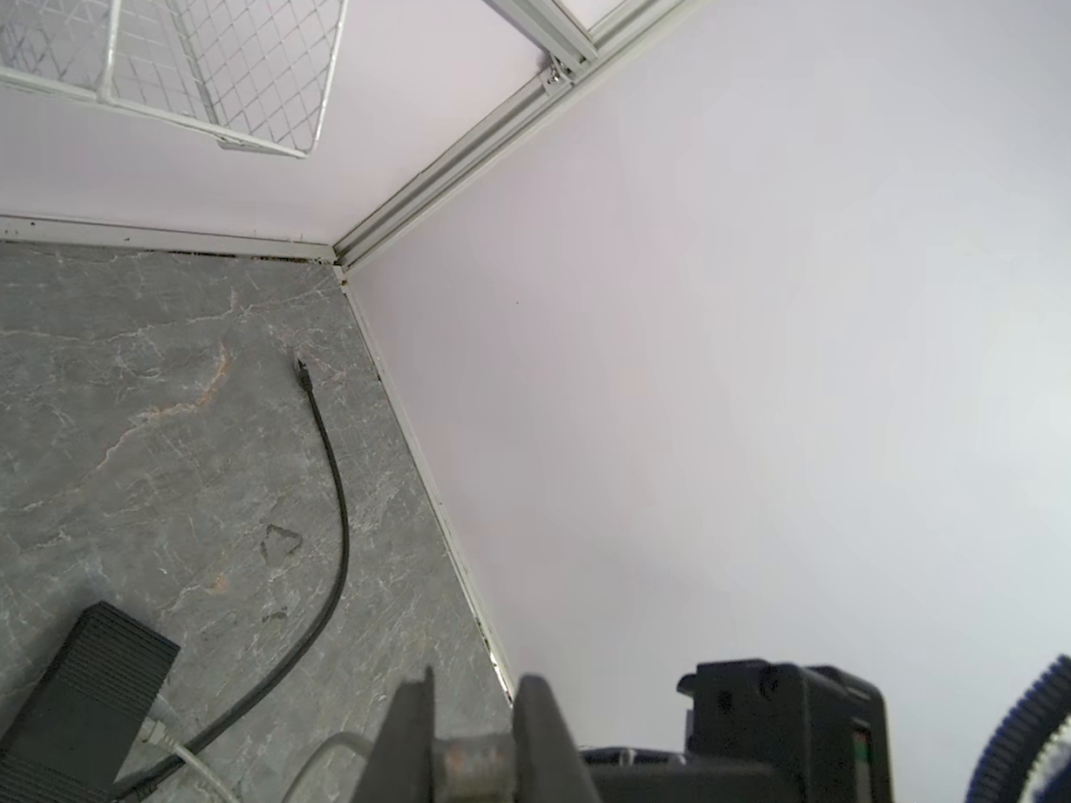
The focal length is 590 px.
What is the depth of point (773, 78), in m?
0.594
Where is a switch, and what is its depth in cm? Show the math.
Position in the image: (57, 736)
Opposite edges: (8, 728), (113, 792)
Apparent span = √((113 − 8)² + (792 − 728)²) = 123 px
Actual span ≈ 7.3 cm
Depth = focal length × actual span / apparent span = 590 × 7.3 / 123 = 35.0 cm
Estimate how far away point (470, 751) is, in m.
0.079
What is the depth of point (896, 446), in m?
0.585
